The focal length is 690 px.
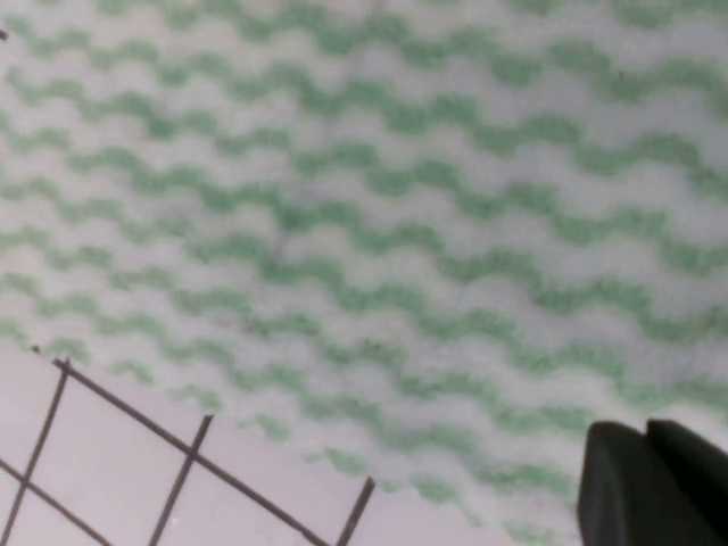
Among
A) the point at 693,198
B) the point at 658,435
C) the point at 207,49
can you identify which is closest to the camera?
the point at 658,435

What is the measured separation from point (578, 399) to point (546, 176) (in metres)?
0.05

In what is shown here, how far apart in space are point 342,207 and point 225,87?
0.04 metres

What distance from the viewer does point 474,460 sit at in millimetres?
161

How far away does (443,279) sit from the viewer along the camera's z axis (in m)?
0.16

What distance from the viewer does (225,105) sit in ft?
0.59

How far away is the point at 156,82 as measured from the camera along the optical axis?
0.19 metres

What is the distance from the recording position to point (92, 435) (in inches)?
7.90

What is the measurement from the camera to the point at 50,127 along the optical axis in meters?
0.20

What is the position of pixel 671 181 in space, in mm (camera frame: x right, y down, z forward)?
(64, -22, 144)

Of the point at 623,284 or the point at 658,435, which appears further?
the point at 623,284

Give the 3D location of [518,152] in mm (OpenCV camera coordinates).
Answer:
(35, -30, 154)

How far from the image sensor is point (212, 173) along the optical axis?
0.597 ft

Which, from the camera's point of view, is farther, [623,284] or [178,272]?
[178,272]

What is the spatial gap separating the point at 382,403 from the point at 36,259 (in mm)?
112

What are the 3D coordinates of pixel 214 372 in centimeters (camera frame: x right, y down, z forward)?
(-3.9, 2.3, 18.4)

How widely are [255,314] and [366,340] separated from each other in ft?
0.10

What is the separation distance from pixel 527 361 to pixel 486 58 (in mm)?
68

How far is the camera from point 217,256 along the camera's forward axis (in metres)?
0.18

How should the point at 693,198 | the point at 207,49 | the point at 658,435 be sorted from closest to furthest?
the point at 658,435 < the point at 693,198 < the point at 207,49

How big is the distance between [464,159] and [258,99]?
2.20 inches

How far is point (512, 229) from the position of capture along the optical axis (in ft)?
0.51

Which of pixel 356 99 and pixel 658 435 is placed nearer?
pixel 658 435
